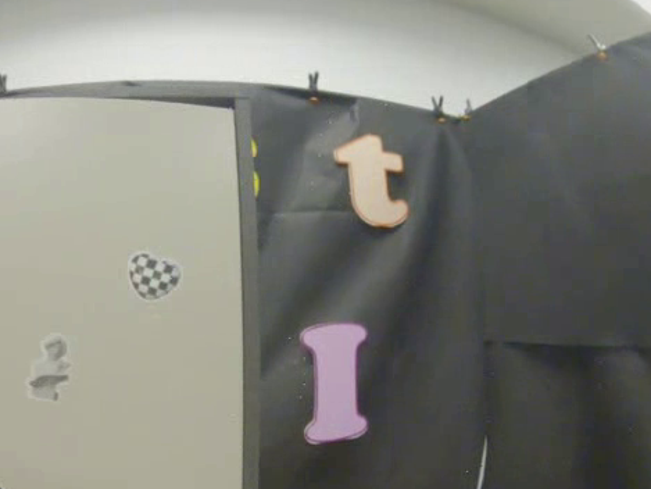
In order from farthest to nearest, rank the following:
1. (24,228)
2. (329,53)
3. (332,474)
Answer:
(329,53)
(332,474)
(24,228)

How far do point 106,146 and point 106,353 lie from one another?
0.720 feet

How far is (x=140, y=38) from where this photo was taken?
117.9cm

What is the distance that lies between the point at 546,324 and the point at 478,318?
8.93 inches

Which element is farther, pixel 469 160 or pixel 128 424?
pixel 469 160

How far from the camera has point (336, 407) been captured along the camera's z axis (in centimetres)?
101.5

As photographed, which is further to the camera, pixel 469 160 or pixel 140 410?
pixel 469 160

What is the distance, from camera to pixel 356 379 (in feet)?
3.46

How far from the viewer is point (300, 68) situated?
130.1 centimetres

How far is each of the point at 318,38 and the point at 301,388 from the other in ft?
4.00

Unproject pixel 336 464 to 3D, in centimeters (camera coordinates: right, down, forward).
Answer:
(5.4, 59.7, 98.9)

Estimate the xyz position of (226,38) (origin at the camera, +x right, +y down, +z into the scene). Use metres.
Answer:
(-0.231, -0.751, 1.265)

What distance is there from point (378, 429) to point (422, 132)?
969 millimetres

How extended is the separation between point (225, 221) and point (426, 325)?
85.1 cm

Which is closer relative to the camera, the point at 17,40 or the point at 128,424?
the point at 128,424

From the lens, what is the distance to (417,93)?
1397mm

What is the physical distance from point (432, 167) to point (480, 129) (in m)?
0.22

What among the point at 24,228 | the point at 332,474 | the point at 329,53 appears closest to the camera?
the point at 24,228

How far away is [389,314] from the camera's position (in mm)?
1126

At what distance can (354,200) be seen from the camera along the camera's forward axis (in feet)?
3.91

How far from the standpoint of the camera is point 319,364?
3.381 ft

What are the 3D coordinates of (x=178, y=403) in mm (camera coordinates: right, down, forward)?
(-127, 159, 360)

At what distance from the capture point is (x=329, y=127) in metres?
1.25
